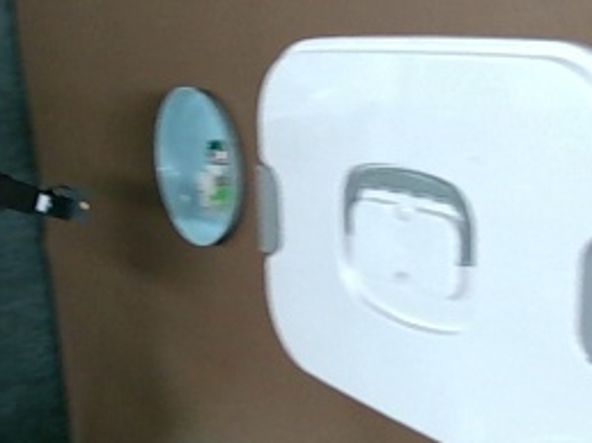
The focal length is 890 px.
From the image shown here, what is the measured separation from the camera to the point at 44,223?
1683 millimetres

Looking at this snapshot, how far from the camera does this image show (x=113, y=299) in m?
1.434

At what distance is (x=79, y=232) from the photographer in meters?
1.521

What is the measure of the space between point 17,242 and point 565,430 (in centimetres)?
140.8

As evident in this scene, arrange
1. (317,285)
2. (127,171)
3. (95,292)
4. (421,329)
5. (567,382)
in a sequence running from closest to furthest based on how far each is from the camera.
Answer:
(567,382), (421,329), (317,285), (127,171), (95,292)

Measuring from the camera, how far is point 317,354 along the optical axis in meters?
0.637

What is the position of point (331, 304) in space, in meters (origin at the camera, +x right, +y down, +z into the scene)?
(0.025, 0.057, 0.613)

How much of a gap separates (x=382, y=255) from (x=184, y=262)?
66.0cm

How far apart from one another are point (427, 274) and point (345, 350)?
0.376 ft

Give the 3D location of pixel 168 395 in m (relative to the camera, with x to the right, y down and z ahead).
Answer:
(-0.181, 0.253, 1.302)

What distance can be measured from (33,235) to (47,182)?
135 millimetres

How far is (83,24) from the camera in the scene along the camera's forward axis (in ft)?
4.435

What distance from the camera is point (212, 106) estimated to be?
3.364 ft

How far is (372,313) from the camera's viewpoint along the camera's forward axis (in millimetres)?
571

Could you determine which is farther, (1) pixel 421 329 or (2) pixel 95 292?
(2) pixel 95 292

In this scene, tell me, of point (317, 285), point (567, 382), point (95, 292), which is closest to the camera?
point (567, 382)

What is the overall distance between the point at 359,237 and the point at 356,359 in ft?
0.282

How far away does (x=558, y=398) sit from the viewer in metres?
0.443

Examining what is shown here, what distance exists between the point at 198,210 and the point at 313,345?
1.561 feet

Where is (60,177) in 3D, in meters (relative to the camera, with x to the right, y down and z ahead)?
(-0.389, -0.070, 1.555)

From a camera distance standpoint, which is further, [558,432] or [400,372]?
[400,372]

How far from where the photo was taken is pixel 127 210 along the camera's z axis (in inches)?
52.22
